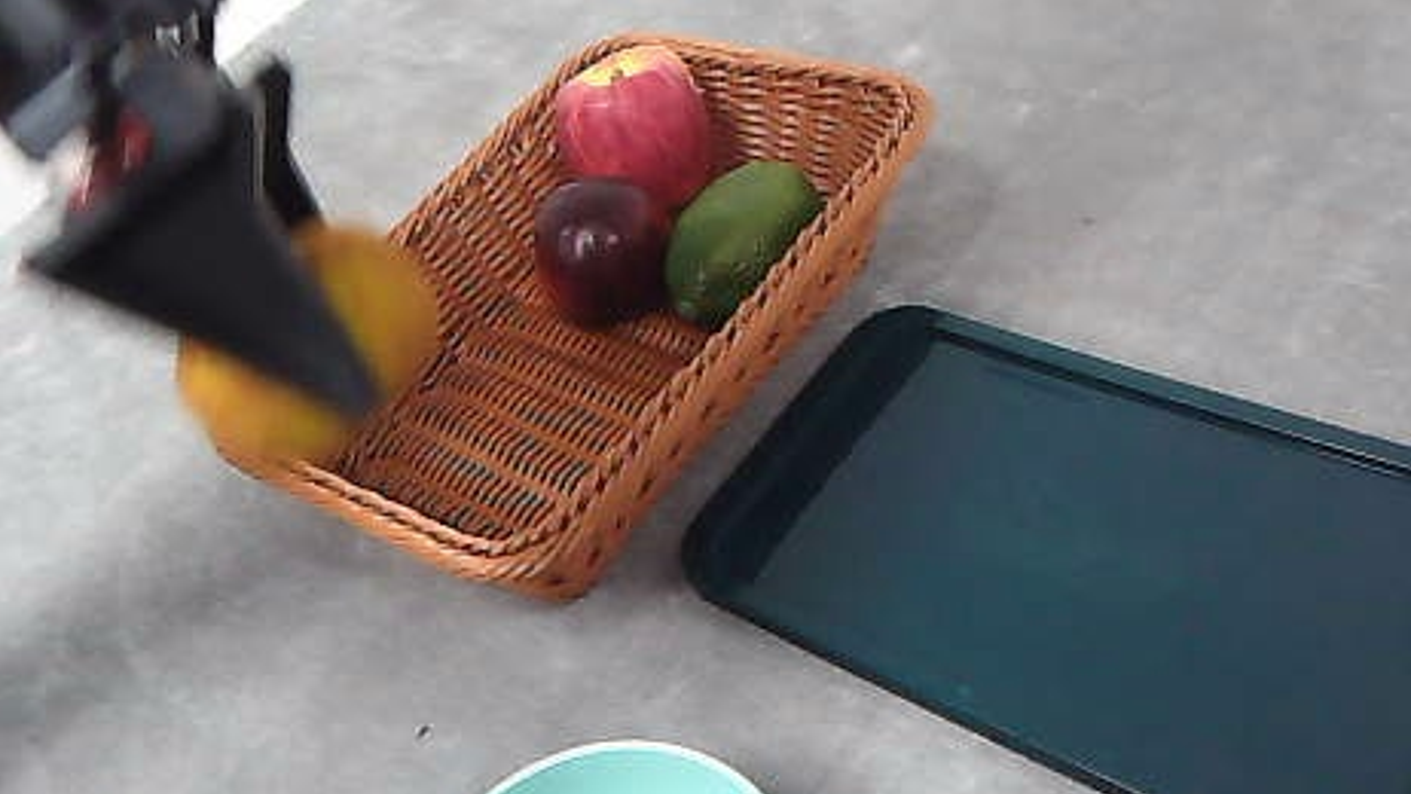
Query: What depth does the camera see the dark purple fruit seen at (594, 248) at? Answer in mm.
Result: 567 mm
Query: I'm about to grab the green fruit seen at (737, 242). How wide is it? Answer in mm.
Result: 46 mm
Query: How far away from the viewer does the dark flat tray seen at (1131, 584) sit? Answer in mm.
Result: 468 mm
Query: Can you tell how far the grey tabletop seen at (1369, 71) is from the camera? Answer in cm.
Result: 60.6 cm
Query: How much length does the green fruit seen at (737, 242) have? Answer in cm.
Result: 7.6 cm
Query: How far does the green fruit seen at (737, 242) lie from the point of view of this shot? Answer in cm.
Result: 54.9 cm
